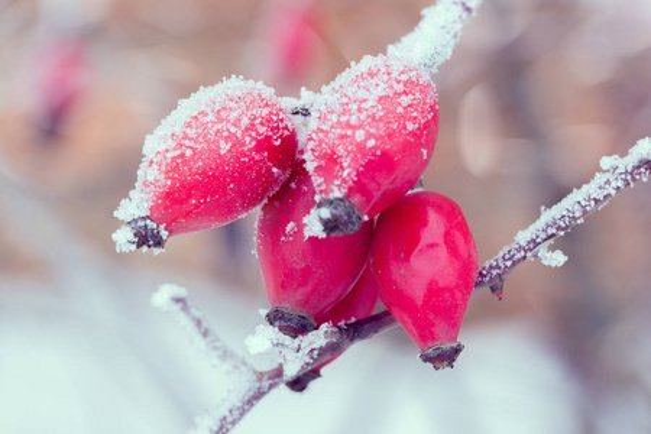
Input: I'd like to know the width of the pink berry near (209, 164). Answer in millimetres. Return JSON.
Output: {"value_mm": 13}
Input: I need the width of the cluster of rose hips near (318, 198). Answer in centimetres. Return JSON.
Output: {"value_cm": 3.6}
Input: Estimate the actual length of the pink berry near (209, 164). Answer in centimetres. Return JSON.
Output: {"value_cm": 2.2}
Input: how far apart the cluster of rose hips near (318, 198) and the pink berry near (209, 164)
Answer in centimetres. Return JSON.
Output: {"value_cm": 1.2}
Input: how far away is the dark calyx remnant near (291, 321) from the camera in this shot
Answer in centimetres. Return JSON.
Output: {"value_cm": 9.5}
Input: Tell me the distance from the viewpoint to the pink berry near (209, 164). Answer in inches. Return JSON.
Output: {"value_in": 3.6}
